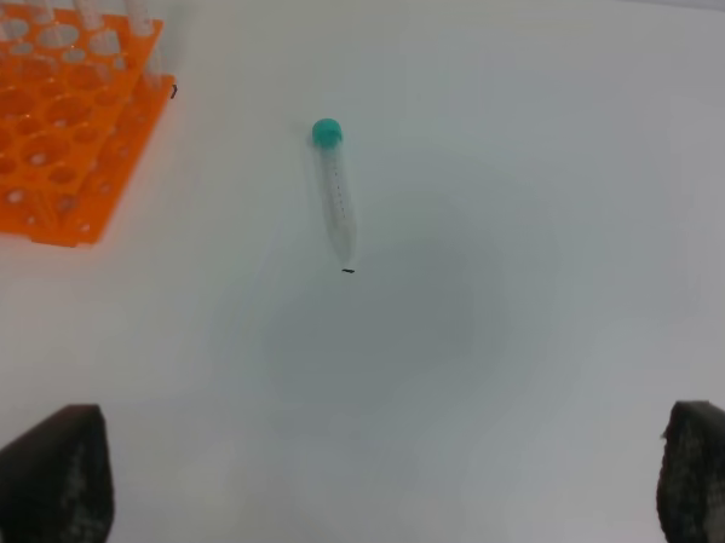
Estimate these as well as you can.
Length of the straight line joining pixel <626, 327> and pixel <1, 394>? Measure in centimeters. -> about 36.0 cm
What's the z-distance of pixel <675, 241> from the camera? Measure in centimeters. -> about 48.7 cm
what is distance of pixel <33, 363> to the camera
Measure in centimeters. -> about 41.6 cm
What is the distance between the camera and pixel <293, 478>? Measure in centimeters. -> about 37.7 cm
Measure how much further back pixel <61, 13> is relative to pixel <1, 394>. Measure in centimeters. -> about 7.5 cm
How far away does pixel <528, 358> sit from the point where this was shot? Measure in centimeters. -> about 42.6 cm
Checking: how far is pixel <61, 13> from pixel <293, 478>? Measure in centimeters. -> about 33.4 cm
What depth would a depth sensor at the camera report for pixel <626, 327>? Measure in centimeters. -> about 44.2 cm
